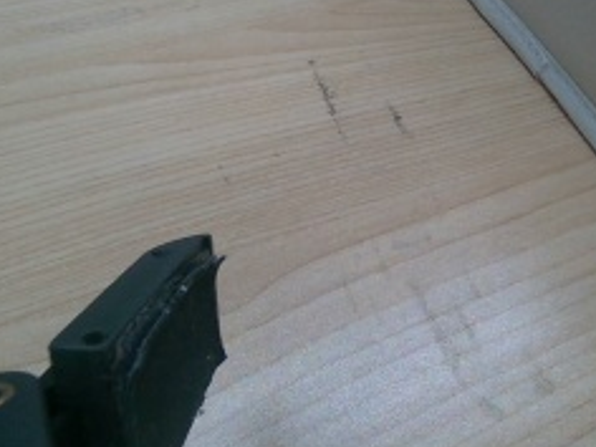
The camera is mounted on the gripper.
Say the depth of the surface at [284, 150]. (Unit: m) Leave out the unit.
0.189
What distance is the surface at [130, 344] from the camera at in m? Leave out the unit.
0.069
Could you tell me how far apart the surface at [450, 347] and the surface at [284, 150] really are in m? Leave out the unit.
0.086
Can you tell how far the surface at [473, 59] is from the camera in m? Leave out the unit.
0.208
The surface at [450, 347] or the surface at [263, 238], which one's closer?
surface at [450, 347]
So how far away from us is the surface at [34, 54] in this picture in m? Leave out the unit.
0.218
